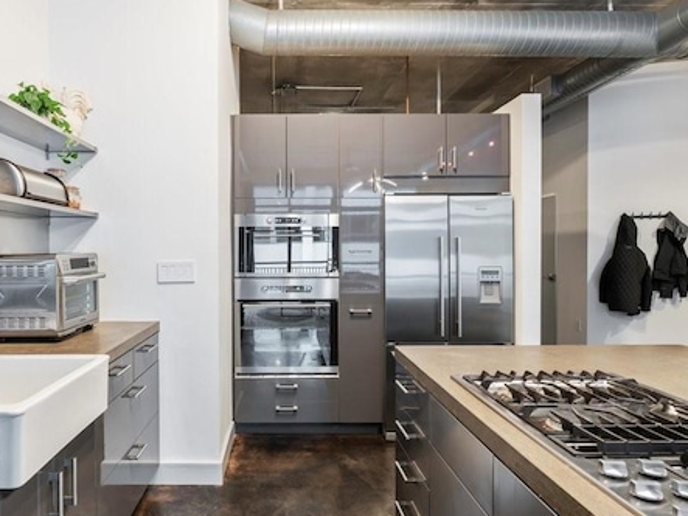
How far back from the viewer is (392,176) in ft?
11.3

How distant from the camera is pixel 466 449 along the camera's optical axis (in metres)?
1.19

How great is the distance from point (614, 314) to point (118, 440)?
4.65 m

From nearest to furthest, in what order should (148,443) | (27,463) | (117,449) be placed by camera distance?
(27,463) < (117,449) < (148,443)

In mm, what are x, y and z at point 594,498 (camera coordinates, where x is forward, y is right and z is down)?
(734, 375, 365)

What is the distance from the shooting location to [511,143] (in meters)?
3.60

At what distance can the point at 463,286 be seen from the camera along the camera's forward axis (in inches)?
135

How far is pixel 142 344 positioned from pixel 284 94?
158 inches

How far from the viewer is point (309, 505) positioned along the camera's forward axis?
241 centimetres

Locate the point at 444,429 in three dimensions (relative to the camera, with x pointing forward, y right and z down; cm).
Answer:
(134, 28, 49)

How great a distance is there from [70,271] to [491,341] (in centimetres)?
279

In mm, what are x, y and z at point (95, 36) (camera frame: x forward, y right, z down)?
(2541, -1436, -1274)

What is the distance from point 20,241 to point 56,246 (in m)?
0.26

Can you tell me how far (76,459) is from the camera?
142 centimetres

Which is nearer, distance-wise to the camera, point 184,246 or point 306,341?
point 184,246

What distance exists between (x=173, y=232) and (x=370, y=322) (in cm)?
156

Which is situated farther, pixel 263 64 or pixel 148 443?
pixel 263 64

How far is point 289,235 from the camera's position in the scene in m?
3.31

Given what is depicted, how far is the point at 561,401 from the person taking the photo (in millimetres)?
1225

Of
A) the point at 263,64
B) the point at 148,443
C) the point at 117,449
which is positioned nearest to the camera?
the point at 117,449

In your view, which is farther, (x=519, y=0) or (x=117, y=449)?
(x=519, y=0)

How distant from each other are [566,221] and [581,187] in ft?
1.41

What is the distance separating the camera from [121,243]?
101 inches
